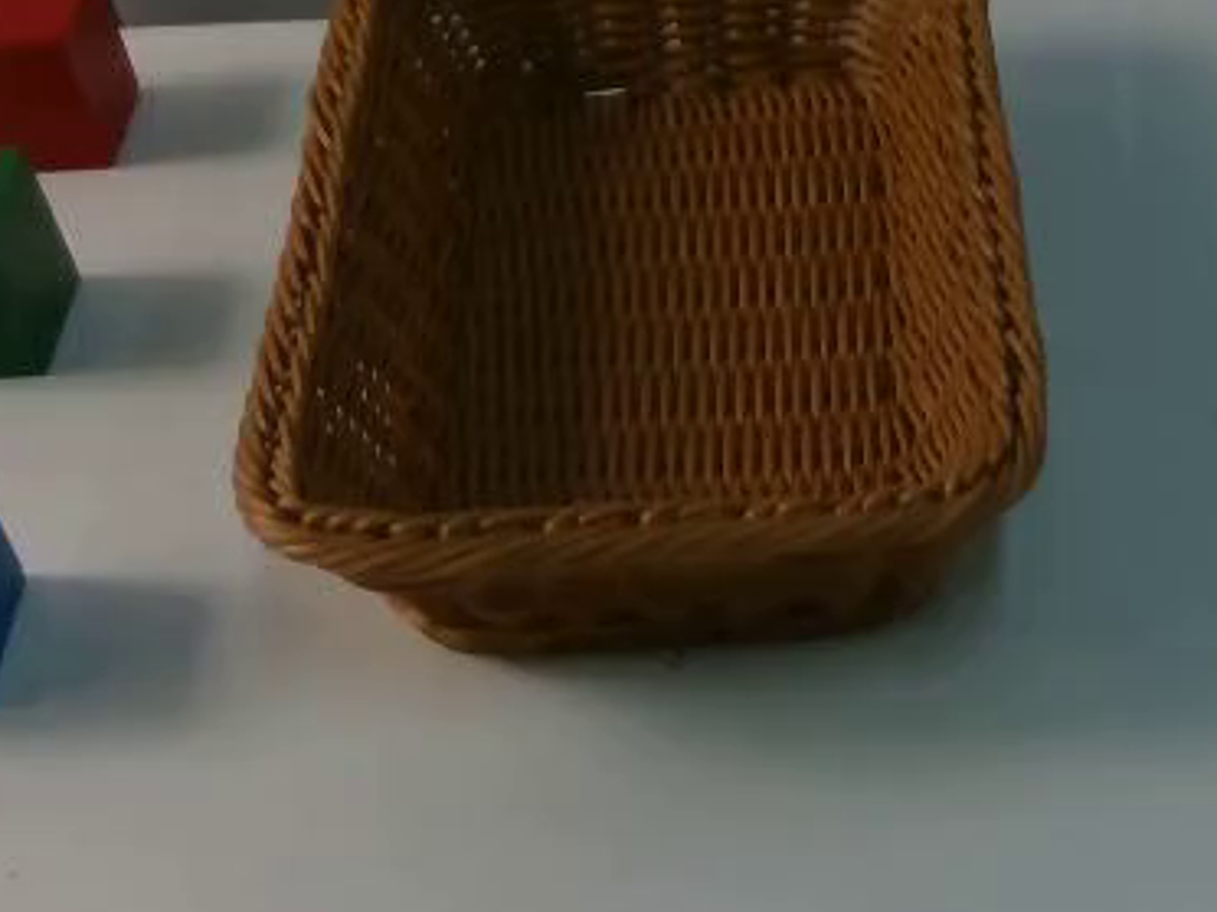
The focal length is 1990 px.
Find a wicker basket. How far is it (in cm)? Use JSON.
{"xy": [649, 354], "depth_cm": 59.7}
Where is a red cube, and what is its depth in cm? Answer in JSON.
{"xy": [24, 50], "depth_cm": 65.2}
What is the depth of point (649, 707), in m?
0.512
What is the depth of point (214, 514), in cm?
56.8
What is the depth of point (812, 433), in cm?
57.0
